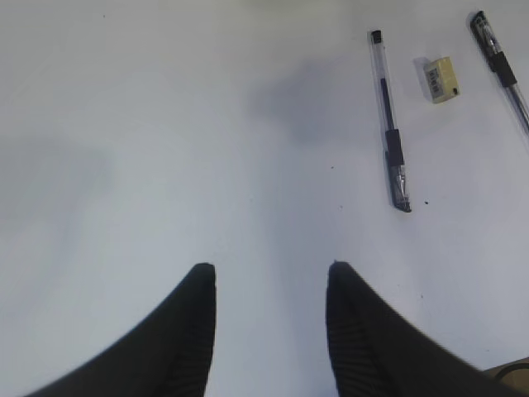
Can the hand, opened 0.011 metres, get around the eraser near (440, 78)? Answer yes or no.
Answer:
no
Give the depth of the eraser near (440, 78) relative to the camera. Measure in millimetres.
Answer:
Somewhere near 330 millimetres.
